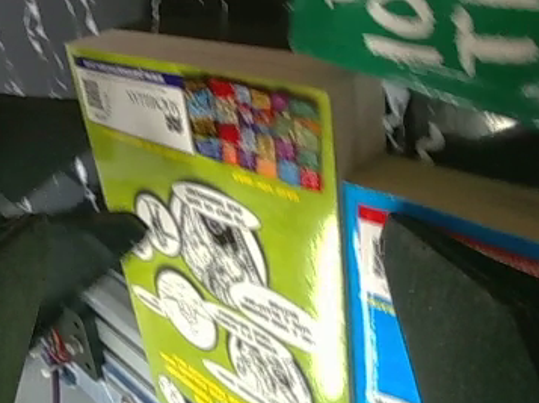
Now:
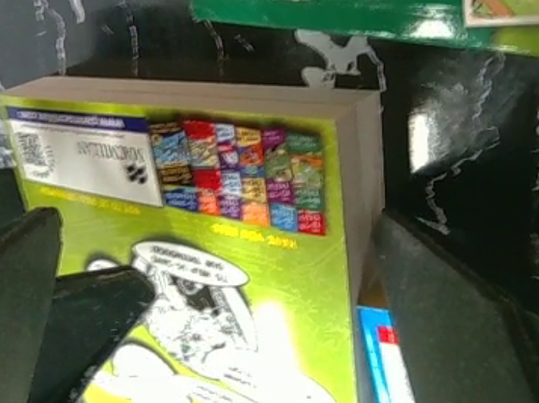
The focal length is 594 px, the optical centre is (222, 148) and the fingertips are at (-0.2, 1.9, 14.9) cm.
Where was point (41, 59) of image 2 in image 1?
[137, 16]
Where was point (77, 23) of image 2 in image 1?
out of view
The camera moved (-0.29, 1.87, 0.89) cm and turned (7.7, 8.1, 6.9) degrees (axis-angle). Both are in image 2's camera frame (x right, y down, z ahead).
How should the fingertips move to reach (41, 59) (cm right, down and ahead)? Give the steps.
Match in image 1: (137, 16)
Lens distortion: small
With the camera's turn undone = (137, 16) rotated by (-7.7, -8.1, -6.9) degrees = (41, 111)
Parallax in y = 111 - 59 = 52 px
Pixels from centre = 111 - 148 = -37 px
Depth = (focal length * move down - pixels from centre * move ahead) / parallax = (594 * 1.87 - (-37) * 0.89) / 52 = (1110.78 - (-32.93)) / 52 = 1143.71 / 52 = 22.0 cm
Right of the camera = (x - centre x) * depth / focal length = (41 - 222) * 22.0 / 594 = -6.7 cm
Down from the camera = (y - centre y) * depth / focal length = (59 - 148) * 22.0 / 594 = -3.3 cm
From the fingertips = (right, down, depth) - fingertips = (-6.7, -3.3, 22.0) - (-0.2, 1.9, 14.9) = (-6.5, -5.2, 7.1) cm
Would the fingertips close on that exact spot? no
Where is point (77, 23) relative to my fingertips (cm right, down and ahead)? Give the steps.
Match in image 1: out of view, so can't triangulate
Depth ≈ 20.0 cm
Right of the camera = (x - centre x) * depth / focal length = (77 - 222) * 20.0 / 594 = -4.9 cm
Down from the camera = (y - centre y) * depth / focal length = (23 - 148) * 20.0 / 594 = -4.2 cm
From the fingertips = (right, down, depth) - fingertips = (-4.9, -4.2, 20.0) - (-0.2, 1.9, 14.9) = (-4.7, -6.1, 5.1) cm
Would the fingertips close on that exact spot? no
